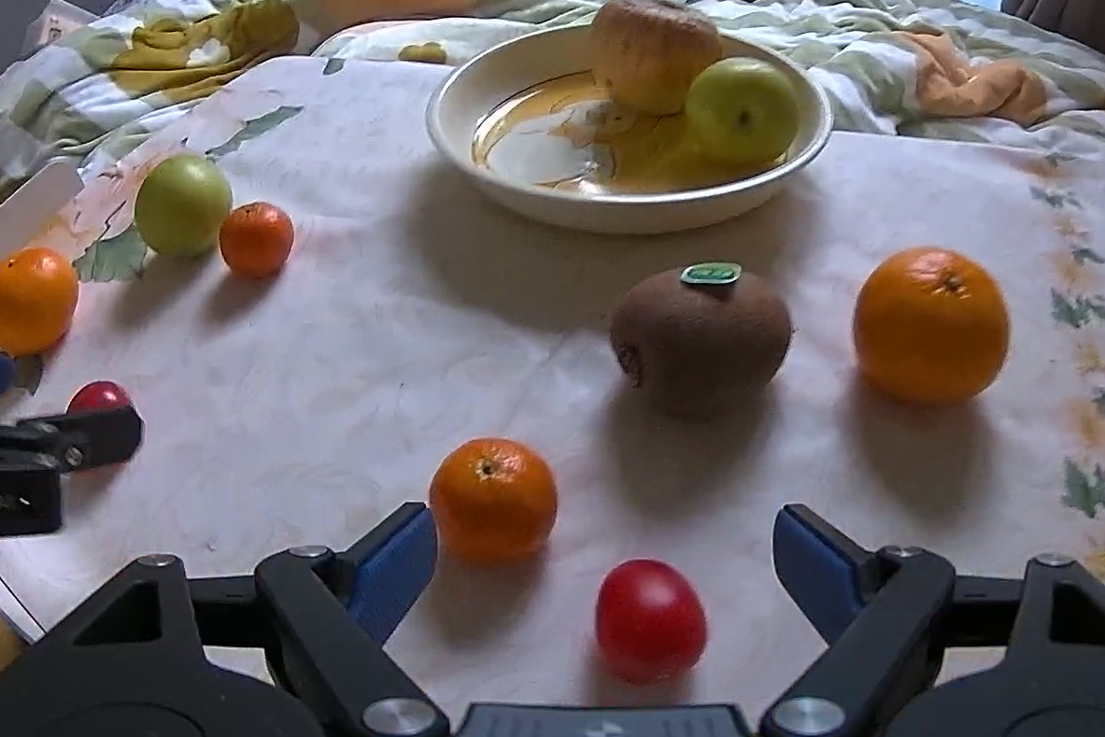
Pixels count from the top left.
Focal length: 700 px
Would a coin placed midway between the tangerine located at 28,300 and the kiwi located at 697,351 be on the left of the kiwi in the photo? Yes
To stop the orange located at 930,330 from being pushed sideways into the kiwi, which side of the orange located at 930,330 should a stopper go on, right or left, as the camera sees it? Left
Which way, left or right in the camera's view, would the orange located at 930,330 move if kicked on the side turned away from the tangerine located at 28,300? Left
